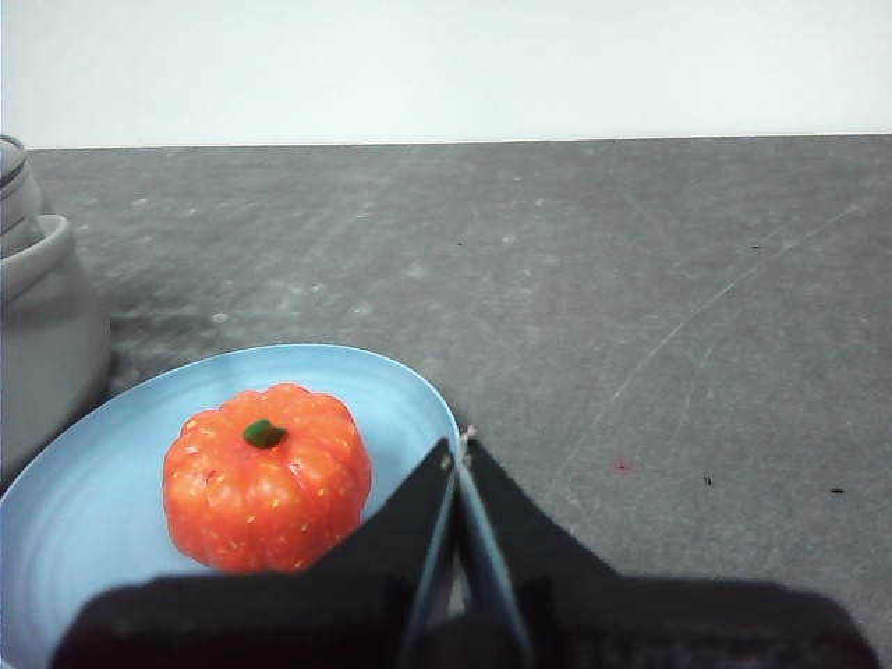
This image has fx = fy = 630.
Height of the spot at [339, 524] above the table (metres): 0.03
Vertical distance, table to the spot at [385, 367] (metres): 0.02
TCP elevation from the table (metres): 0.12
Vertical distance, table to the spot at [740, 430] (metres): 0.00
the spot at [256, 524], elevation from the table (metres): 0.05
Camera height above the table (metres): 0.22
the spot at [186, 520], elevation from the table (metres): 0.04
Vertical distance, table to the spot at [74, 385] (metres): 0.04
